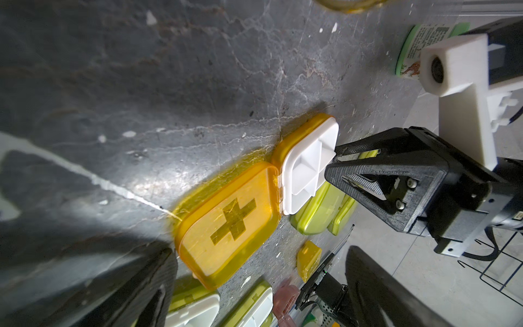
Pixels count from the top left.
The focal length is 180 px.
| TCP to the lid seen at (x=227, y=227) along tool axis | 0.9 inches |
| lateral correction for the lid seen at (x=227, y=227) | left |
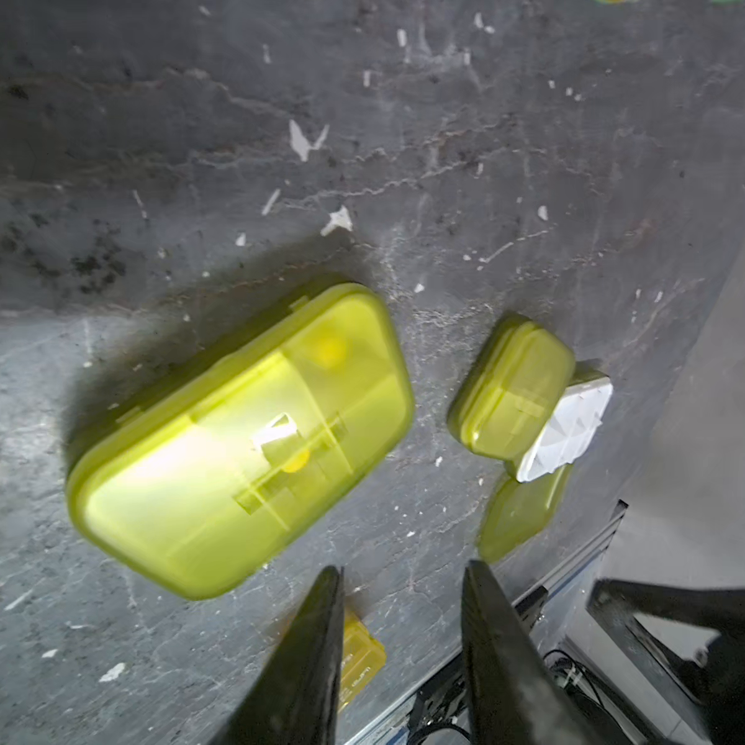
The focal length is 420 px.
| TCP to the cross-marked green lid seen at (x=518, y=379) along tool axis | 4.6 inches |
| lateral correction for the cross-marked green lid seen at (x=518, y=379) | right |
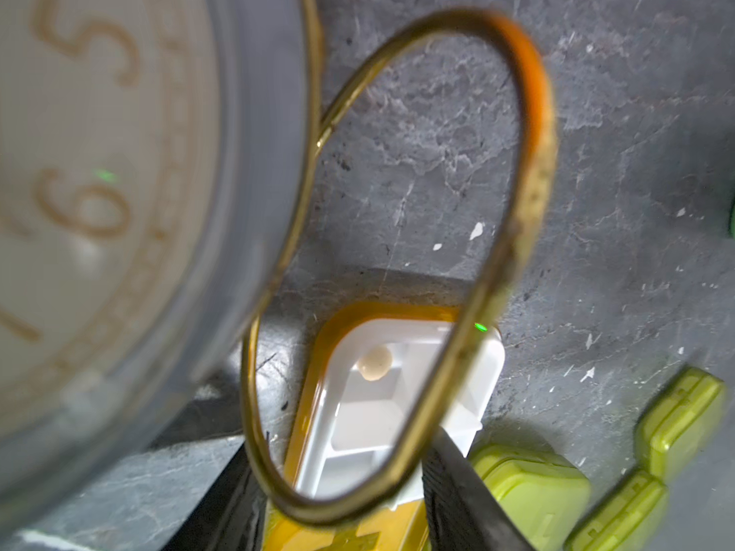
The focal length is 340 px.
| TCP to the yellow-green lid seen at (x=677, y=427) along tool axis | 3.7 inches |
| lateral correction for the yellow-green lid seen at (x=677, y=427) | right |
